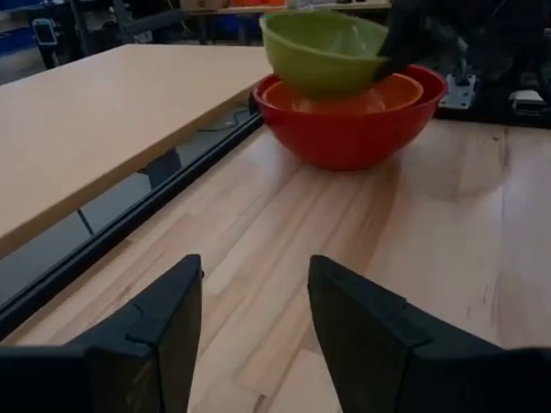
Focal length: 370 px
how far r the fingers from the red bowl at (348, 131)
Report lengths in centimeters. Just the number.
38.9

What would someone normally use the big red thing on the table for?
It is normally used for holding, mixing or serving food.

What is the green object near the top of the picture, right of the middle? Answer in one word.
Bowl

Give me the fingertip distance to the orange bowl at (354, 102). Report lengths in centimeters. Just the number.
41.2

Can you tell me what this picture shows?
A dark two-fingered gripper points across a wooden tabletop toward a green bowl held tilted over an orange bowl nested in a larger red one.

